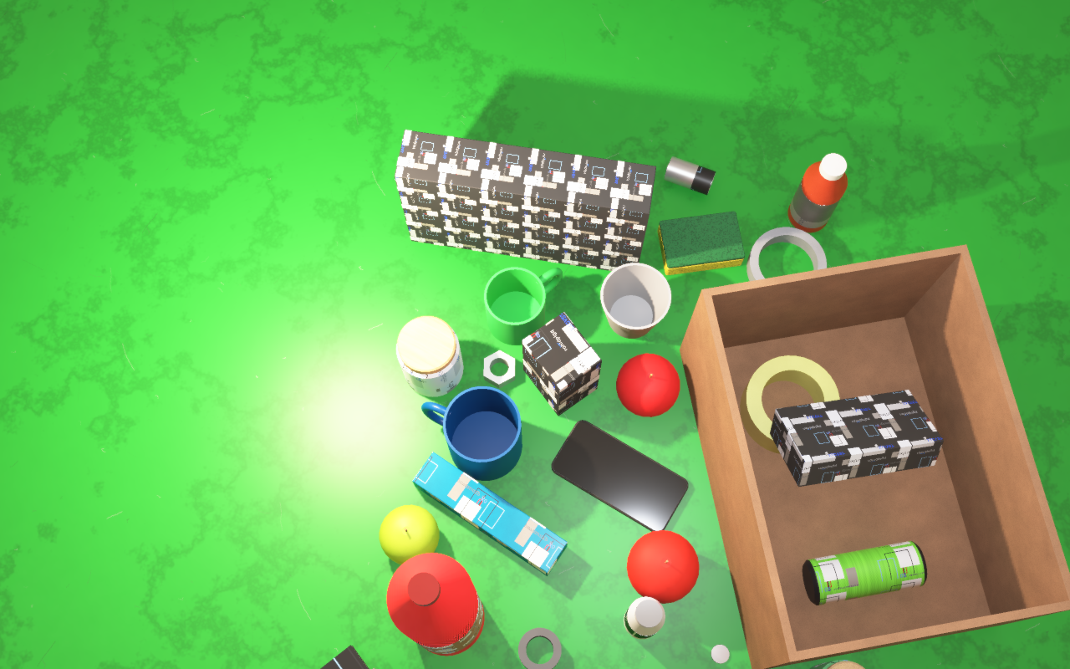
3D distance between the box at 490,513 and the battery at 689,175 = 0.51 metres.
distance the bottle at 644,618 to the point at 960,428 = 0.44 metres.
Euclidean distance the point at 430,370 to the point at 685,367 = 0.33 metres.
